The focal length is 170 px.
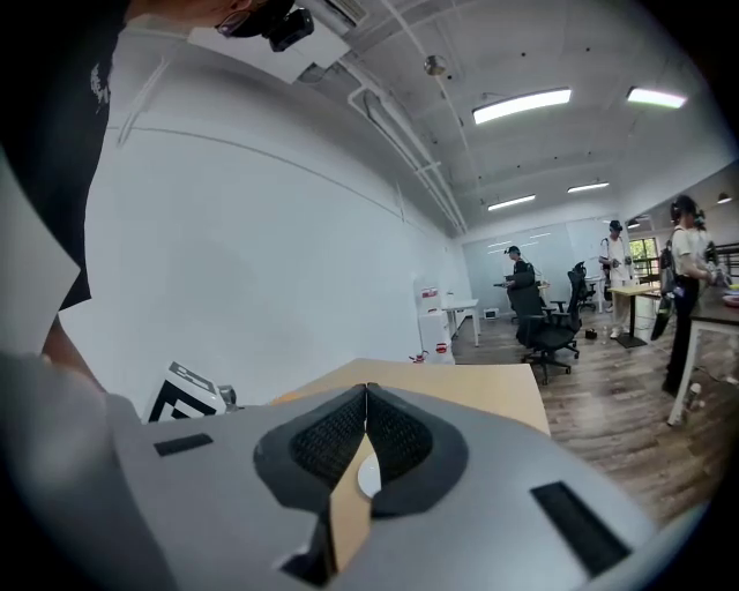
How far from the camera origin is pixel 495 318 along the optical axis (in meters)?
4.155

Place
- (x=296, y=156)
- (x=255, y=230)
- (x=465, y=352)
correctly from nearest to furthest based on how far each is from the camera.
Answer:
(x=255, y=230), (x=296, y=156), (x=465, y=352)

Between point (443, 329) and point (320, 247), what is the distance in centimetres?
160.1

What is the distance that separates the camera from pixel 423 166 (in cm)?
183.1

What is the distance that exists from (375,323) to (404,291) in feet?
2.075

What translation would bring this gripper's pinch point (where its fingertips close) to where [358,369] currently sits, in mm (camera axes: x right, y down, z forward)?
(-54, 368, 848)

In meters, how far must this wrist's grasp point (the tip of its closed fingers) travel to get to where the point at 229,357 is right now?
0.752

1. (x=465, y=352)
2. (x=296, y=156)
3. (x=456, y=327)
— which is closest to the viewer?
(x=296, y=156)

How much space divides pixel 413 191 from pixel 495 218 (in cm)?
292.9

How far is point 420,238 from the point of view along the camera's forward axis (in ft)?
8.296

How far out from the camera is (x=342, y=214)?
122.4cm

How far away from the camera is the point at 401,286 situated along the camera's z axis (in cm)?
178.7

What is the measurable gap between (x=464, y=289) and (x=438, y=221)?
2.110 metres

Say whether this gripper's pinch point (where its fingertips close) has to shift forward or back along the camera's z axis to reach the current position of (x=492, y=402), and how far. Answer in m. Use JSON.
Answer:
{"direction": "forward", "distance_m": 0.334}

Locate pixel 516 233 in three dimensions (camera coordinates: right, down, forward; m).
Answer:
(3.885, -1.663, 3.637)

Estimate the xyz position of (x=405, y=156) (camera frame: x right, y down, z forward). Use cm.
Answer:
(41.5, -159.1, 163.9)

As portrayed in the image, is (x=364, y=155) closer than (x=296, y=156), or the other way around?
(x=296, y=156)

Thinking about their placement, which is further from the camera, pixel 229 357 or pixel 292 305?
pixel 292 305

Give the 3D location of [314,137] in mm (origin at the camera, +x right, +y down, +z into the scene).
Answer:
(-433, -1262, 1065)

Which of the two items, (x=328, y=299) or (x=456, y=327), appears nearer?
(x=328, y=299)

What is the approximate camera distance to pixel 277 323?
0.766 m

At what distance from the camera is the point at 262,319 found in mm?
713

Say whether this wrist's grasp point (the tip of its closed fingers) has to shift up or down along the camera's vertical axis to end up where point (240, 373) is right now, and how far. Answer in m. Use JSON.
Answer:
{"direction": "down", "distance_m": 0.267}

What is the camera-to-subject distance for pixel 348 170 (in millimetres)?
1351

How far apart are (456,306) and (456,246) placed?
2.745m

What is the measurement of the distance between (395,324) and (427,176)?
2.044m

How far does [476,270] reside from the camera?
4.465 meters
